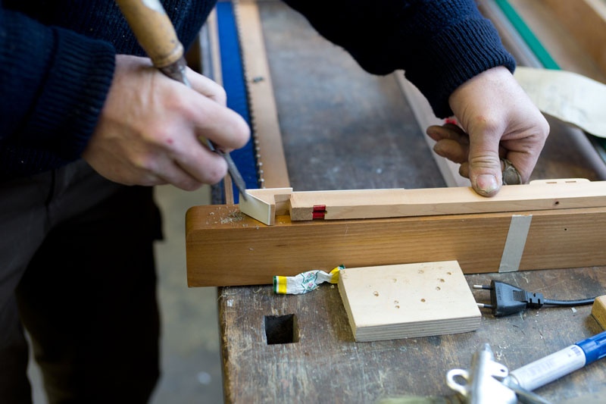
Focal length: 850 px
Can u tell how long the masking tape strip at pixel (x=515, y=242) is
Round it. 5 cm.
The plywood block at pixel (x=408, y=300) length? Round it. 10 cm.
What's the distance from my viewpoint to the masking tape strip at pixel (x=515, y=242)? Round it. 71 cm.
